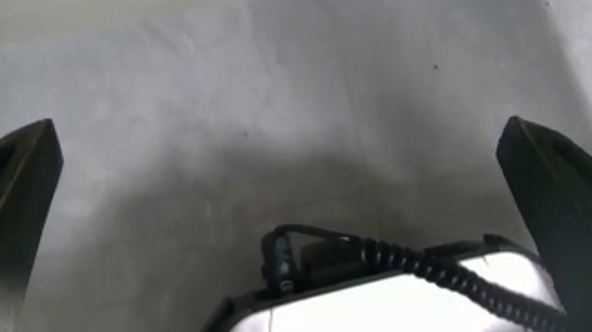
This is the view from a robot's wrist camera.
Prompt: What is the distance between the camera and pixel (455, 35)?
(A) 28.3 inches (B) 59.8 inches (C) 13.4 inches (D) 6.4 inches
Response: (A)

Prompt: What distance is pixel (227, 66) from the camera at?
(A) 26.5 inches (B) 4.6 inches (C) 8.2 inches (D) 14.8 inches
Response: (A)

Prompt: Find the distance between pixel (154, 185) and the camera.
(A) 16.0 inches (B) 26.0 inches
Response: (B)

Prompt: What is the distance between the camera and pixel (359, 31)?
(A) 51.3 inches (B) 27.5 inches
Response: (B)

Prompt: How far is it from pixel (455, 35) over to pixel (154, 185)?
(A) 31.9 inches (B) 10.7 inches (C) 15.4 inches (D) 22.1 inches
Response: (C)

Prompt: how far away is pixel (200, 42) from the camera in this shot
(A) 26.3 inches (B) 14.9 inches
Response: (A)

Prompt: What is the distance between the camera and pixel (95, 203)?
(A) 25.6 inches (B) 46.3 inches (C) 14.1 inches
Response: (A)

